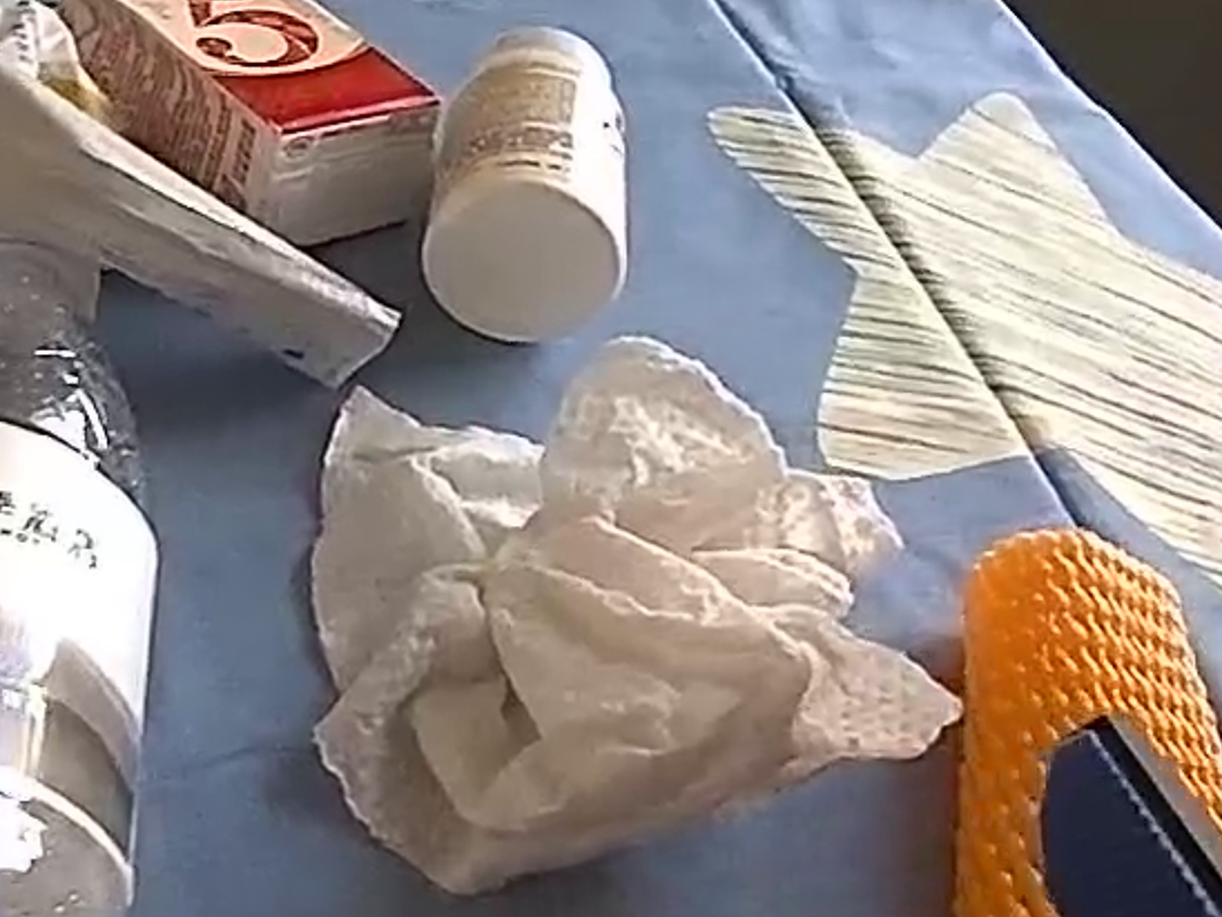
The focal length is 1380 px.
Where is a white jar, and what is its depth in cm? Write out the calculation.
Pixel: (531, 208)
Endpoints: (431, 186), (625, 186)
Size in the image = 625 - 431 = 194 px
Real size: about 4.5 cm
Distance from the camera = focal length * real size / size in the image = 1380 * 4.5 / 194 = 32.0 cm
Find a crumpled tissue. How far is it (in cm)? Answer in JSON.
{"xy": [603, 601], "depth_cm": 24.2}
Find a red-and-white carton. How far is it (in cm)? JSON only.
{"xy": [244, 90], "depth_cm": 31.8}
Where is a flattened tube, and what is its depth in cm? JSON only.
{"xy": [108, 201], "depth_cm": 27.3}
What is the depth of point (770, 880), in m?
0.24
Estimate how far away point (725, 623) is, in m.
0.23
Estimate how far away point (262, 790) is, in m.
0.24
